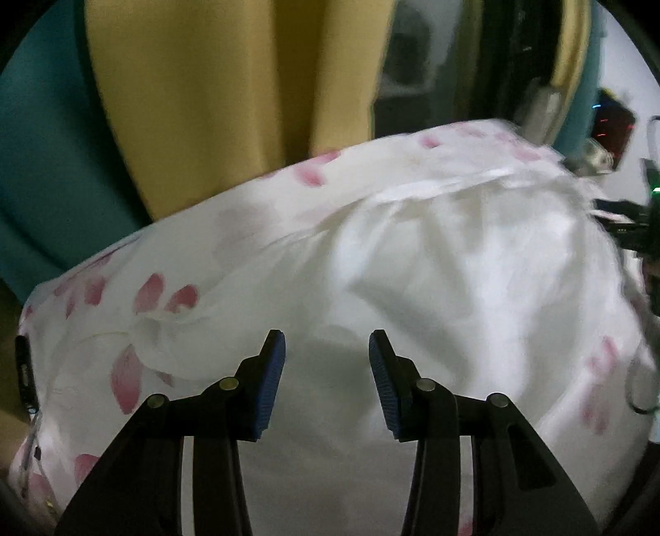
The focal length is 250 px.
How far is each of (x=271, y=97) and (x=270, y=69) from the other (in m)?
0.04

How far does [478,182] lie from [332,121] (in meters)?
0.19

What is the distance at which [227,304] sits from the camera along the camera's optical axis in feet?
0.54

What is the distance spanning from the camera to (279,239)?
0.20 meters

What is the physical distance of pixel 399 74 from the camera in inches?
21.20

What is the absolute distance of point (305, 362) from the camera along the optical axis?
142 millimetres

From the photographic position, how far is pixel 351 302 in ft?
0.53

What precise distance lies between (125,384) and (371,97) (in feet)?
1.18

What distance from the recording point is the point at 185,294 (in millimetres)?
167

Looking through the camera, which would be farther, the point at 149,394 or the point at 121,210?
the point at 121,210

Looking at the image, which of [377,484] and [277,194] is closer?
[377,484]

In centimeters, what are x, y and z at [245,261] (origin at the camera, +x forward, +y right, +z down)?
(18.8, -6.3, -0.6)

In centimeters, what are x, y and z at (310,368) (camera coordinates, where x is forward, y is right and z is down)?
(14.0, -1.0, 5.8)

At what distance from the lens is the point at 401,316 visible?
0.15m

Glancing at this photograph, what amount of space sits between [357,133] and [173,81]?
223 mm

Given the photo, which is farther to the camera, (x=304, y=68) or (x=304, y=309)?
(x=304, y=68)

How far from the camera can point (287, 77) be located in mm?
215
